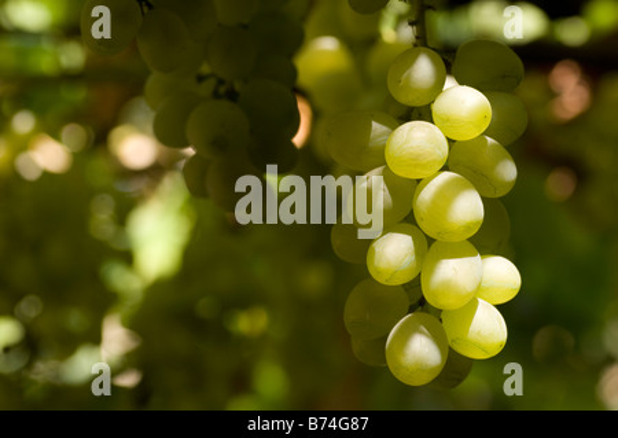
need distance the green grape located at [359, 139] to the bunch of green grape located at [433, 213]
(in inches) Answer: roughly 1.4 inches
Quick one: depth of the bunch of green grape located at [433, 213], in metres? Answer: roughly 0.283 metres
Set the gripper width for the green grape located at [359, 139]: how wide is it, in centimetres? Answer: roughly 1.8 centimetres
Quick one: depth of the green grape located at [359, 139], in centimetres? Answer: roughly 30.3 centimetres
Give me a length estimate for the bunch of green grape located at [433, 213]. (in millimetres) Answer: roughly 98 millimetres
